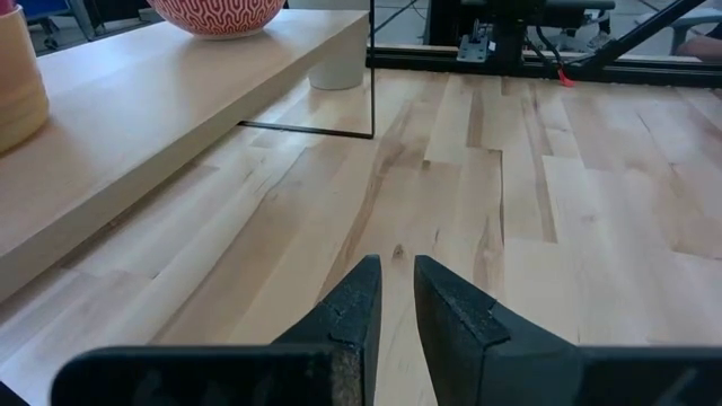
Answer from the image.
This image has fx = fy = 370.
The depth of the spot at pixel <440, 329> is 79 millimetres.
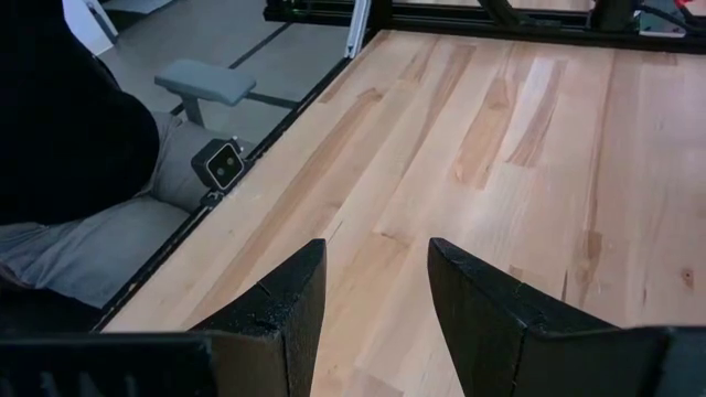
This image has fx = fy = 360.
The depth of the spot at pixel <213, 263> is 370 millimetres.
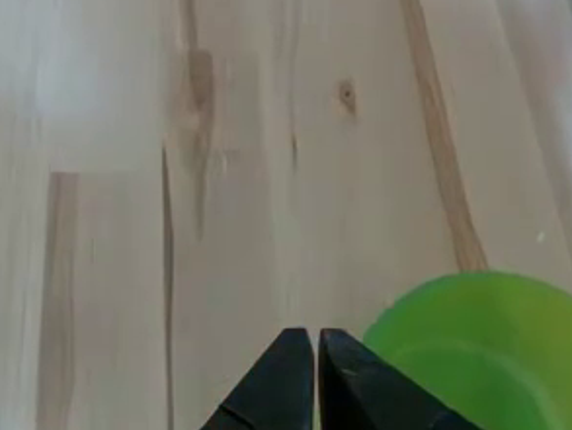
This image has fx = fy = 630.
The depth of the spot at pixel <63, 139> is 252 millimetres.
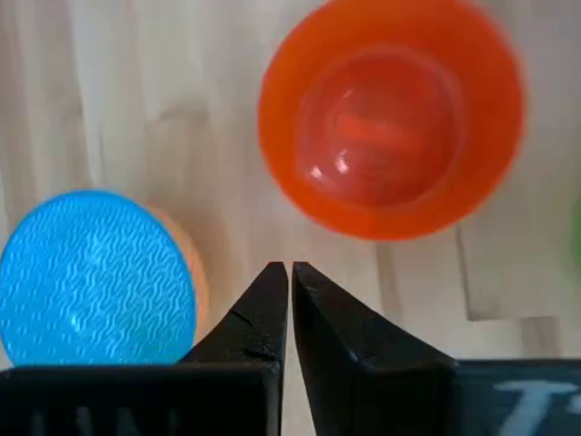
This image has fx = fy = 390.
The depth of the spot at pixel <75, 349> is 194 millimetres.
